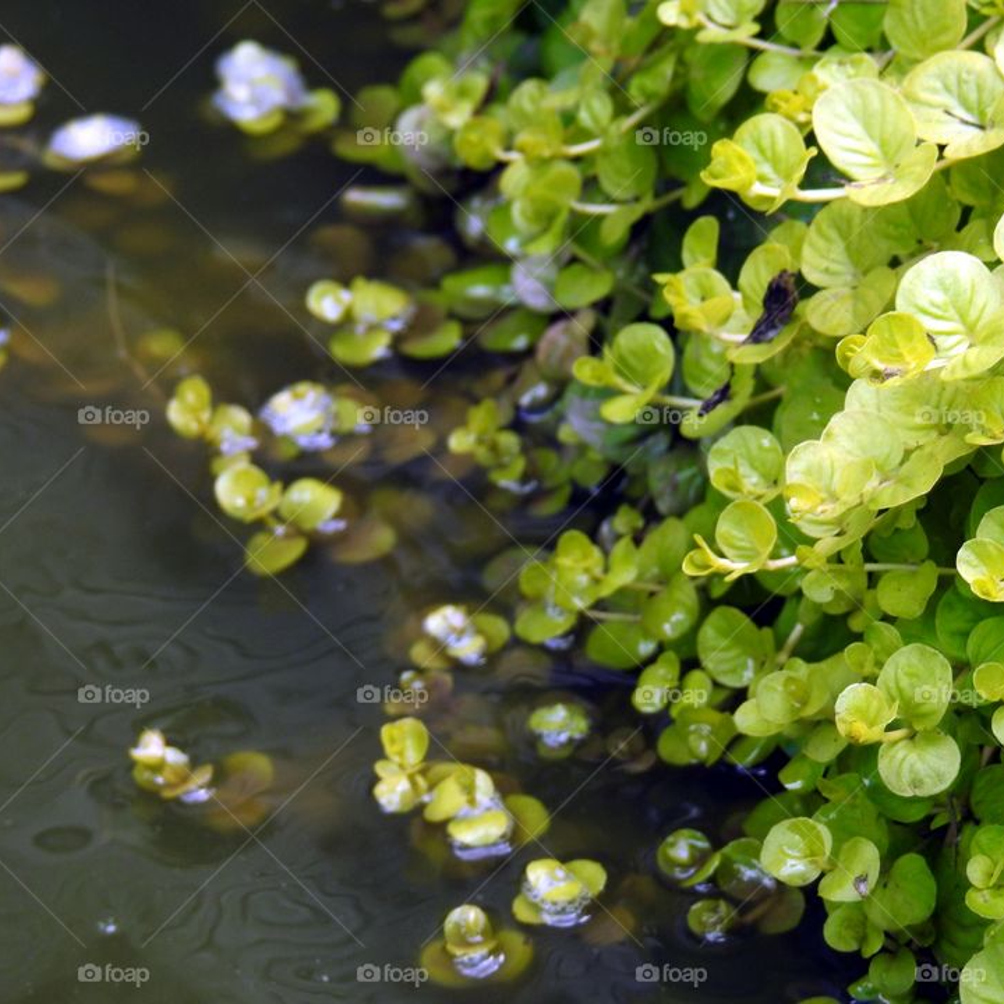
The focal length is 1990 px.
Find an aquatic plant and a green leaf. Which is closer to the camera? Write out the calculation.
Aquatic plant: at (452, 795), depth ≈ 36.5 cm
Green leaf: at (872, 141), depth ≈ 31.4 cm
Compare the depths: 31.4 < 36.5
Closer to the camera: green leaf
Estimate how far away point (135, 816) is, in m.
0.364
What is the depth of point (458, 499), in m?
0.416
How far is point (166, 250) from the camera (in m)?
0.449
